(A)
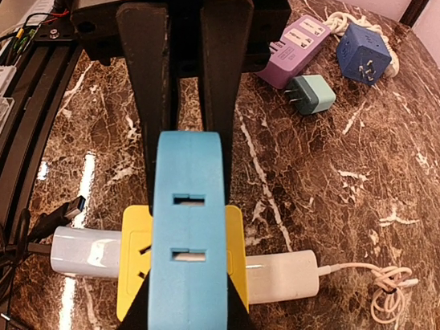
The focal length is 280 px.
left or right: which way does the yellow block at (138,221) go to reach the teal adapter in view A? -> Right
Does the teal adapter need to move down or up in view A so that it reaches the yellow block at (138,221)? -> Down
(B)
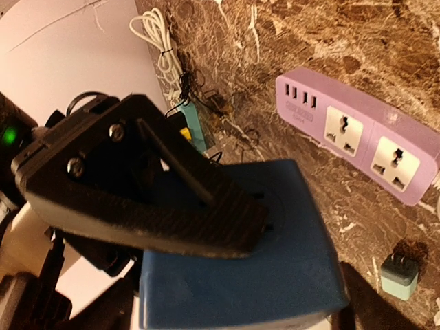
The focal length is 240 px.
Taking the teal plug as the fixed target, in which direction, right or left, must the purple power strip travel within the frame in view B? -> Right
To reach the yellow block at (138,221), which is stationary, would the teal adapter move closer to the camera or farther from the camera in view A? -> Closer
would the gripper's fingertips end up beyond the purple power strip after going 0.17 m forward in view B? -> Yep
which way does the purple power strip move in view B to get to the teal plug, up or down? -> Down
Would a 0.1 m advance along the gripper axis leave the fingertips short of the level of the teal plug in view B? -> Nope
